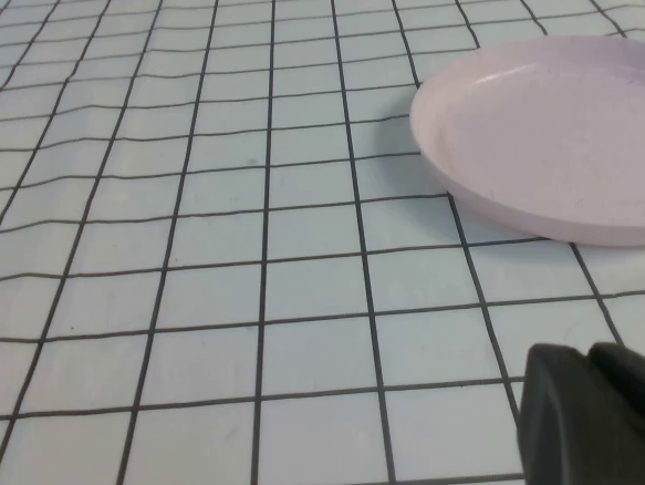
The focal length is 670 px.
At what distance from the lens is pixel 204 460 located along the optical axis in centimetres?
25.0

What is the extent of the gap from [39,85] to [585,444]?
0.517 m

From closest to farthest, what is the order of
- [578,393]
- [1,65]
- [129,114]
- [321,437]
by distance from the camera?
[578,393] < [321,437] < [129,114] < [1,65]

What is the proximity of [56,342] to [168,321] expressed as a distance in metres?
0.051

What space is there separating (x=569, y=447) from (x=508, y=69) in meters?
0.388

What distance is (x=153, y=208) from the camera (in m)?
0.375

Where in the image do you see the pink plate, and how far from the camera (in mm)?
[558,132], 384 mm

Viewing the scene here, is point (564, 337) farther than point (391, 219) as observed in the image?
No

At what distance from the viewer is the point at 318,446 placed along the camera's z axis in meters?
0.249

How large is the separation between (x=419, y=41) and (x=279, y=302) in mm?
279

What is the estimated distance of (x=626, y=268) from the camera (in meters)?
0.302

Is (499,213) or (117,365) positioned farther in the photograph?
(499,213)

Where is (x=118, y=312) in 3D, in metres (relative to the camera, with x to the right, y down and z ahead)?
(-0.096, 0.033, 0.315)

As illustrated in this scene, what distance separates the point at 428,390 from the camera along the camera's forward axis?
26.3 cm

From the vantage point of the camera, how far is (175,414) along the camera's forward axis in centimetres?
26.8

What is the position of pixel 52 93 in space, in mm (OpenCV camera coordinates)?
(-199, -110, 499)

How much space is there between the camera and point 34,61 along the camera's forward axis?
547 mm

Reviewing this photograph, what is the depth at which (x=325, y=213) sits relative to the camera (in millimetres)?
356
